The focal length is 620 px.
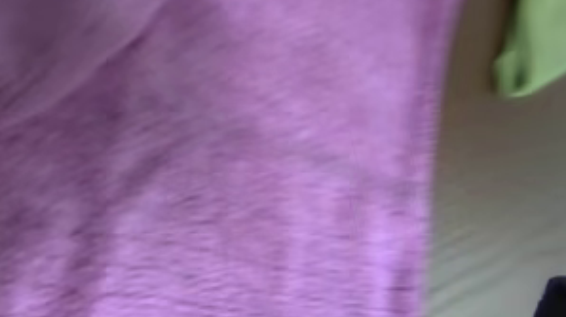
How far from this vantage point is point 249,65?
20.5 cm

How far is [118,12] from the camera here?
0.172m

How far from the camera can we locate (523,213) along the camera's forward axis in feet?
1.109

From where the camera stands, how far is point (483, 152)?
0.314 meters

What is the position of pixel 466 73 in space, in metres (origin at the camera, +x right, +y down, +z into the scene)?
(0.089, -0.043, 0.307)

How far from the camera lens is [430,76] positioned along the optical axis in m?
0.282

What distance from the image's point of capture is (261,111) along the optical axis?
20.7cm

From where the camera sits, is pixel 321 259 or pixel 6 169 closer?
pixel 6 169

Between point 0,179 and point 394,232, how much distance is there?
158mm

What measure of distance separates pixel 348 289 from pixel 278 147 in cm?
6.2

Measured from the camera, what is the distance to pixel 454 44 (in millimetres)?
302

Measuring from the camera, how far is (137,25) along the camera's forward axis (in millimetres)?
176

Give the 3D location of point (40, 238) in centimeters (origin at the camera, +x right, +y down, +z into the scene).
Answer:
(-6.1, 2.0, 15.3)

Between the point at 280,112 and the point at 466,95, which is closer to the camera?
the point at 280,112

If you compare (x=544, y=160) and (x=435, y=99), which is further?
(x=544, y=160)

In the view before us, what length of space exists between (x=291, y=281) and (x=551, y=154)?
0.220 metres

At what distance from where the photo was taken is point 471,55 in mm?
313

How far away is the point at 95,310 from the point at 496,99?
9.43 inches

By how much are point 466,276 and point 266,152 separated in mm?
136

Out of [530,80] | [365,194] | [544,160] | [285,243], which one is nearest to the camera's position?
[285,243]

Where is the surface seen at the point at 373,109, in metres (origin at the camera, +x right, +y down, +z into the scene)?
(0.036, -0.020, 0.250)

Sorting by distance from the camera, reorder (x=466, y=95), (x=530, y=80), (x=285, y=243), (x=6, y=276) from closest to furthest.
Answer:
(x=6, y=276), (x=285, y=243), (x=466, y=95), (x=530, y=80)

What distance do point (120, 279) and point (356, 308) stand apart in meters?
0.102
